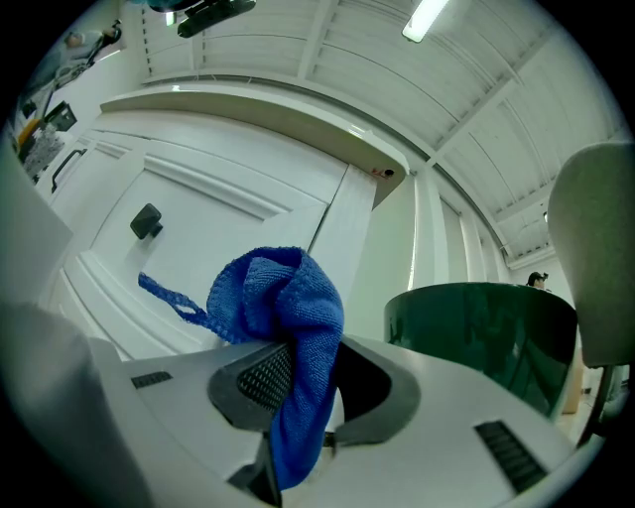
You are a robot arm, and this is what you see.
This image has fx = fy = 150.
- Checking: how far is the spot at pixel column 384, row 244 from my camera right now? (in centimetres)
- 114.8 centimetres
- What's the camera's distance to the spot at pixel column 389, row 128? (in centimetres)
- 146.5 centimetres
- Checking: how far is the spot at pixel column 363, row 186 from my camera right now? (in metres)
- 0.195 metres
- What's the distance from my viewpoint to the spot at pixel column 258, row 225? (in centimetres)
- 13.8 centimetres
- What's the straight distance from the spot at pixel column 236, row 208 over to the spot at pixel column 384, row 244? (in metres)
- 1.187 metres
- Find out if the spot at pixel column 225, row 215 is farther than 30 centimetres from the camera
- no
